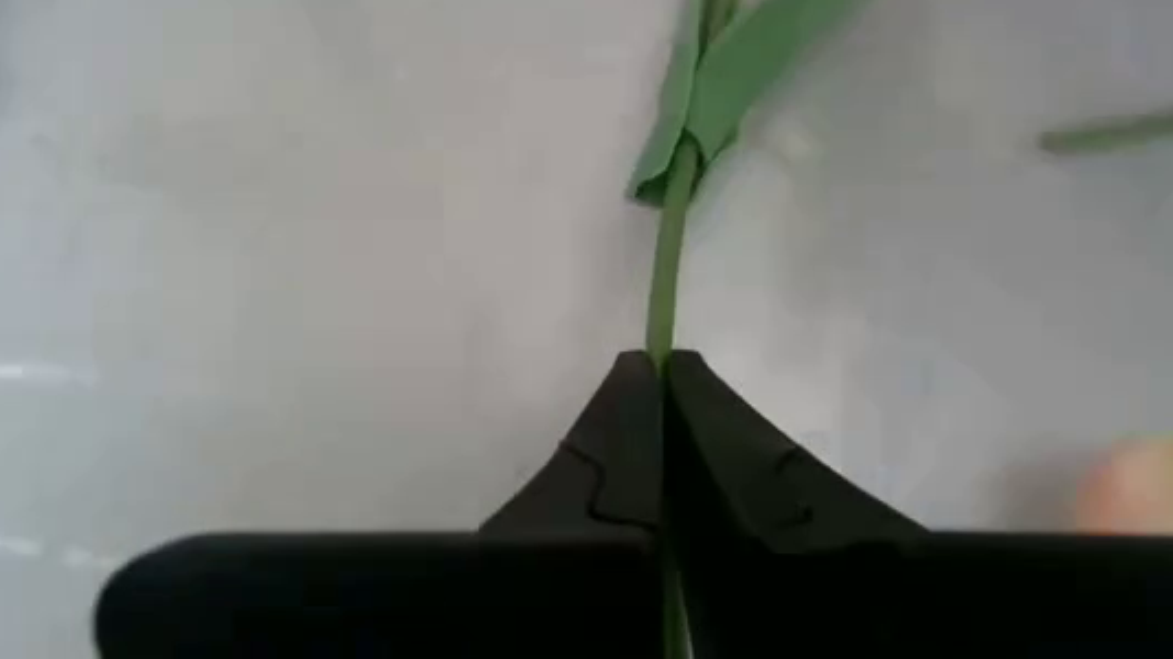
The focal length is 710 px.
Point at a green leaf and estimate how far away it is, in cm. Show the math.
Position in the image: (800, 14)
Opposite edges: (743, 14), (793, 63)
Apparent size = sqrt((793 - 743)**2 + (63 - 14)**2) = 70 px
True size ~ 1.6 cm
Distance = focal length * true size / apparent size = 710 * 1.6 / 70 = 16.2 cm
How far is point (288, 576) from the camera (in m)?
0.033
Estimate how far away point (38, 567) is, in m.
0.126
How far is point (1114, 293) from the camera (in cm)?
14.4
